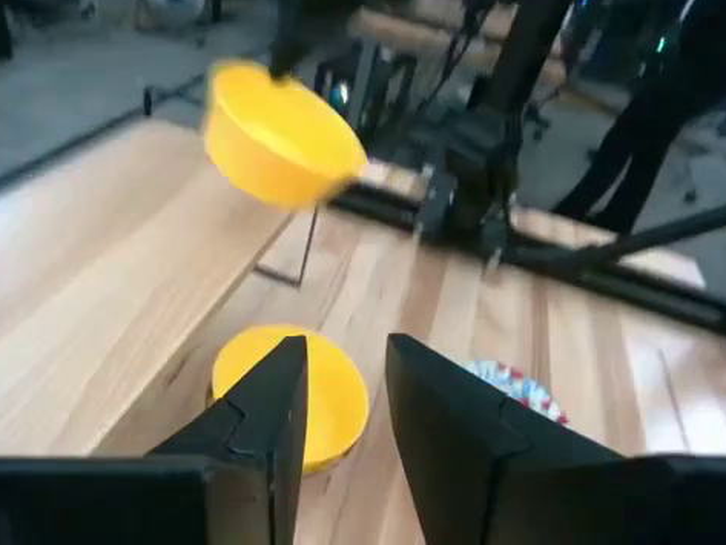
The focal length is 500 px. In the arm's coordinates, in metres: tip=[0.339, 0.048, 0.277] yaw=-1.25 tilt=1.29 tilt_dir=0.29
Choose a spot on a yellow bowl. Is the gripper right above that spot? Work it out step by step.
Yellow bowl: pixel (257, 140)
Going straight down, the gripper lands: below the picture
Offset right in the picture ≈ -0.038 m
Offset up in the picture ≈ 0.229 m
Picture right, in the arm's axes = (cos(yaw), sin(yaw)) = (cos(-1.25), sin(-1.25)) = (0.315, -0.949)
Picture up, in the arm's axes = (-sin(yaw), cos(yaw)) = (0.949, 0.315)
Move = offset right × picture right + offset up × picture up = -0.038 × (0.315, -0.949) + 0.229 × (0.949, 0.315) = (0.205, 0.108) m
Goal = tip + move = (0.339, 0.048) + (0.205, 0.108) = (0.544, 0.156) m
Length of the move = √(0.205² + 0.108²) = 0.232 m
Lined up (within 0.02 m)? 0.232 ≥ 0.02, so no
